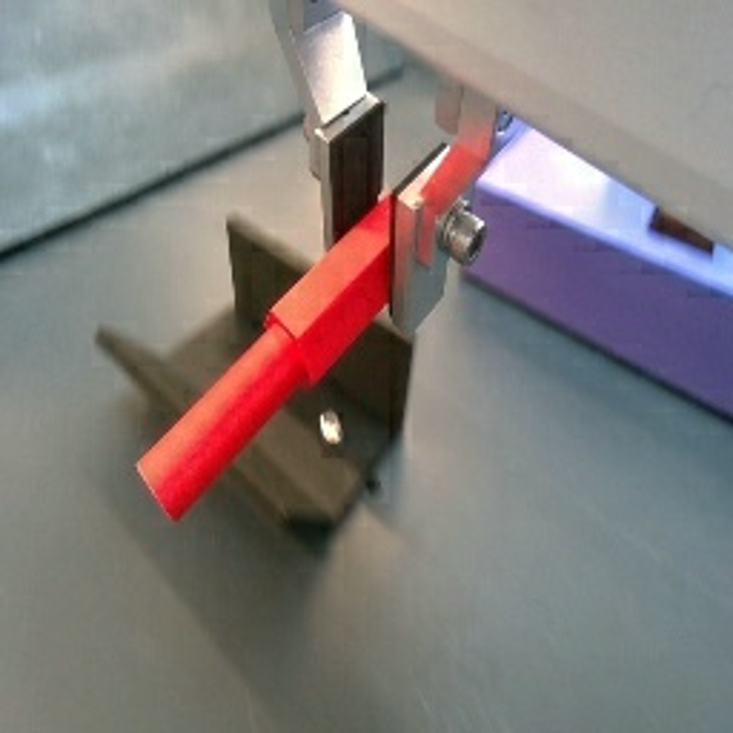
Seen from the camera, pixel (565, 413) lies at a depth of 24.2 cm.
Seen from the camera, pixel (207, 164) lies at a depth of 39.6 cm.
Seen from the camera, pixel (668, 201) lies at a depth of 5.9 cm.
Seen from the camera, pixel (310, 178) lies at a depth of 39.2 cm.
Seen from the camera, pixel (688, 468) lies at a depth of 22.4 cm.
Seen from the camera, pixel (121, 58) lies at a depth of 36.1 cm.
